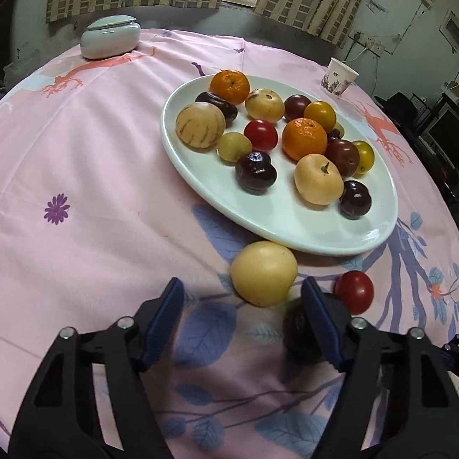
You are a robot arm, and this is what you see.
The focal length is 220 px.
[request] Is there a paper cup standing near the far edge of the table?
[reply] Yes, there is.
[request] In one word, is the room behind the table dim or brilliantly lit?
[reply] Dim
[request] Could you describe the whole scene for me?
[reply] A black two-fingered gripper reaches over a table covered with a pink cloth printed with leaves, flowers and animals. A pale oval plate holds an assortment of small round fruits in orange, yellow, red and dark purple, and a few more lie on the cloth in front of it. A lidded jar and a cup stand farther back, with curtains and a dim room behind.
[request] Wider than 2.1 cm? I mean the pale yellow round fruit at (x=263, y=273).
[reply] yes
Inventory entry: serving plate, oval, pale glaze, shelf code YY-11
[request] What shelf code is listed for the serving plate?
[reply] YY-11
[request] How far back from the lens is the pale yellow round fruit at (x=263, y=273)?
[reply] 11.4 cm
